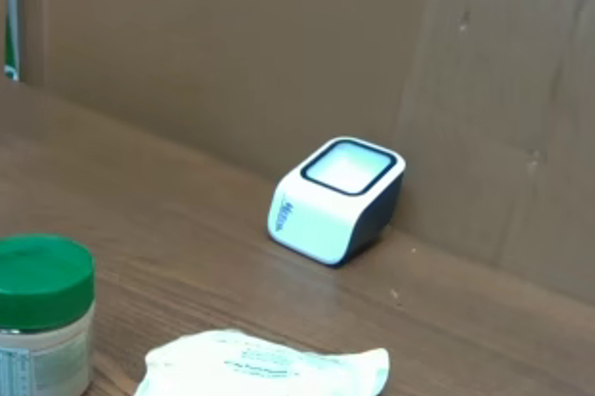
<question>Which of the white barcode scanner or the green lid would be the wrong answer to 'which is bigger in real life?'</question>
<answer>the green lid</answer>
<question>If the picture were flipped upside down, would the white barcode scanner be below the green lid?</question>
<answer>yes</answer>
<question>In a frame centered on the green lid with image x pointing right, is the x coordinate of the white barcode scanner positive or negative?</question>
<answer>positive</answer>
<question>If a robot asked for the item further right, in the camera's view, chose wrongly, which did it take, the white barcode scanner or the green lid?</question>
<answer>the green lid</answer>
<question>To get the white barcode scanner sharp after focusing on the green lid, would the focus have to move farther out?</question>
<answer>yes</answer>
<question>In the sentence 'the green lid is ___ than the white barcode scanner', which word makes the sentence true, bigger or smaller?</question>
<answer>smaller</answer>
